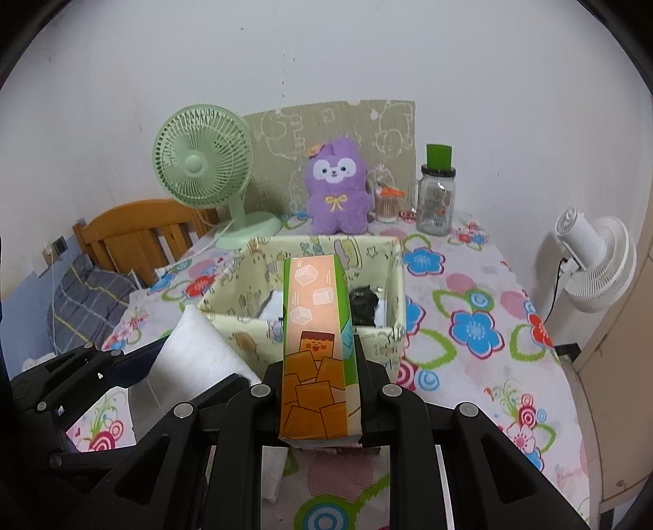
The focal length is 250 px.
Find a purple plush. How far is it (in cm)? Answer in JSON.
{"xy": [341, 203], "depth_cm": 48.2}
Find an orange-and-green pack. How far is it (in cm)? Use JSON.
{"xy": [320, 394], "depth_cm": 6.8}
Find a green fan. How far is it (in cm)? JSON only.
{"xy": [203, 157], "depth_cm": 36.5}
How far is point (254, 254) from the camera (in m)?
0.32
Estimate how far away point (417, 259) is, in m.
0.42
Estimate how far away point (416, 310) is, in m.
0.32
